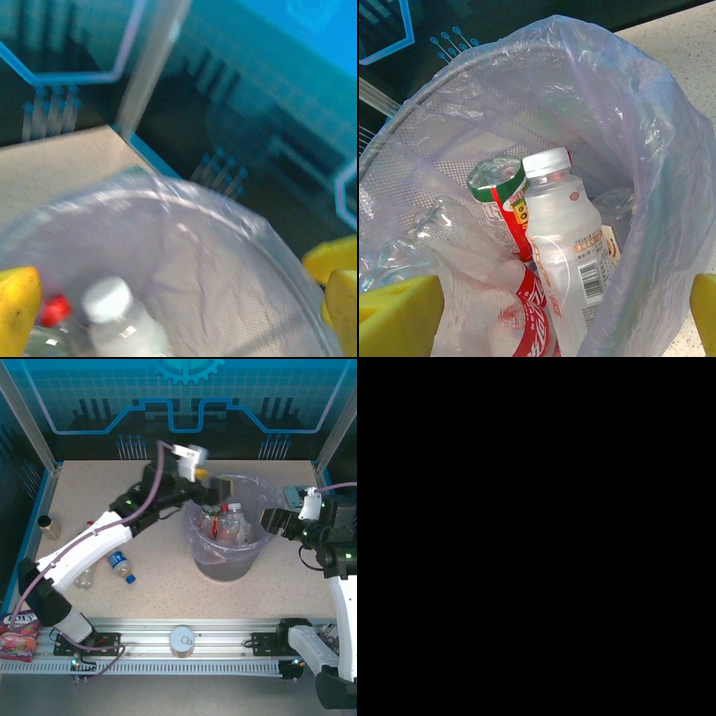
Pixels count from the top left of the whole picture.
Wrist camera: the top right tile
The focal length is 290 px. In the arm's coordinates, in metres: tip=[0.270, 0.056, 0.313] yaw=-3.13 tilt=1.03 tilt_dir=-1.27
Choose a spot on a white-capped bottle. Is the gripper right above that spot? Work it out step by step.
White-capped bottle: pixel (563, 245)
Spot straight below the gripper: (681, 325)
Error right in the picture ≈ -0.058 m
Error up in the picture ≈ 0.054 m
Picture right, in the arm's axes = (cos(yaw), sin(yaw)) = (cos(-3.13), sin(-3.13)) = (-1.000, -0.012)
Picture up, in the arm's axes = (-sin(yaw), cos(yaw)) = (0.012, -1.000)
Move = error right · picture right + error up · picture up = -0.058 · (-1.000, -0.012) + 0.054 · (0.012, -1.000) = (0.059, -0.053) m
Goal = tip + move = (0.270, 0.056) + (0.059, -0.053) = (0.329, 0.003) m
Distance to move = √(0.059² + (-0.053)²) = 0.079 m
Lined up (within 0.02 m)? 0.079 ≥ 0.02, so no
